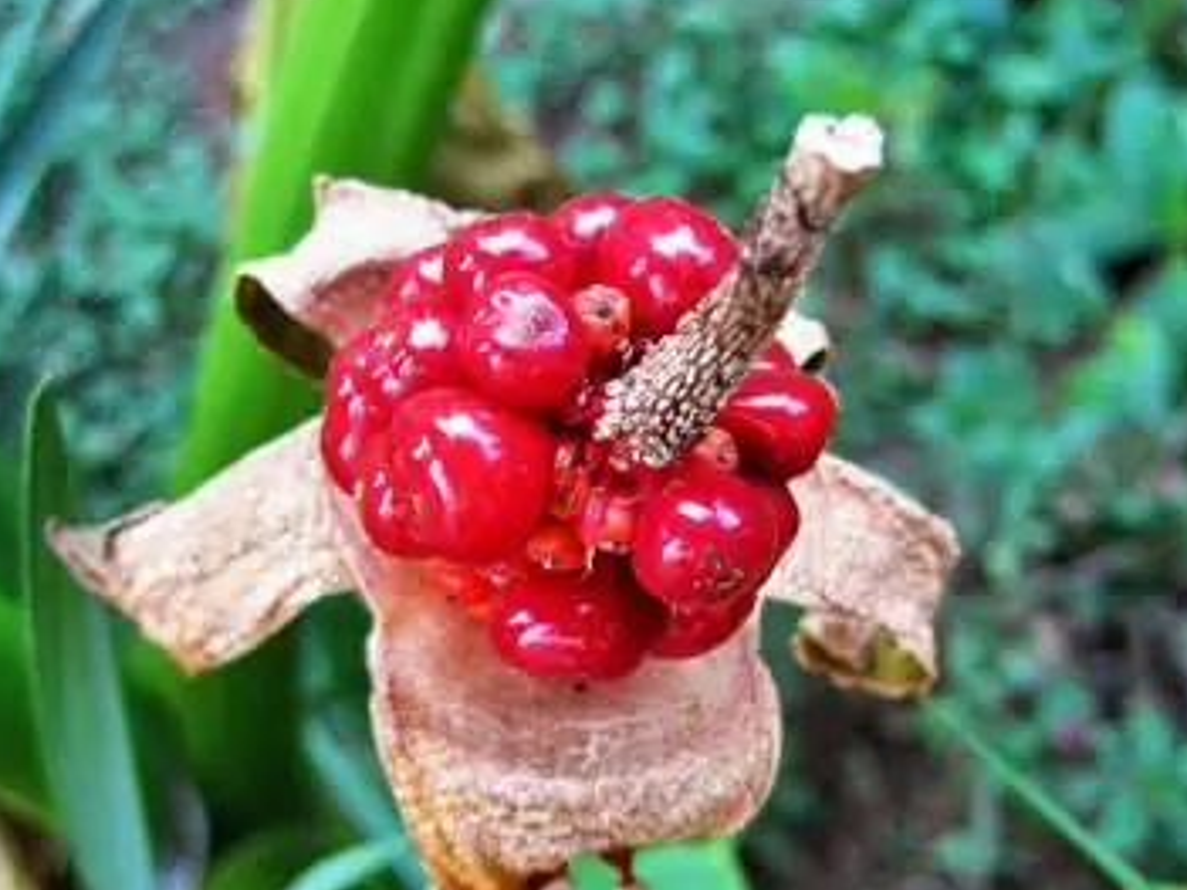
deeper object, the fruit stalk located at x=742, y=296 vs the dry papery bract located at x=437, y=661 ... the dry papery bract
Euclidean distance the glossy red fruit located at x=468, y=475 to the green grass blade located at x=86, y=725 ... 5 centimetres
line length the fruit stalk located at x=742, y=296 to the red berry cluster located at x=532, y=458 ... 2 centimetres
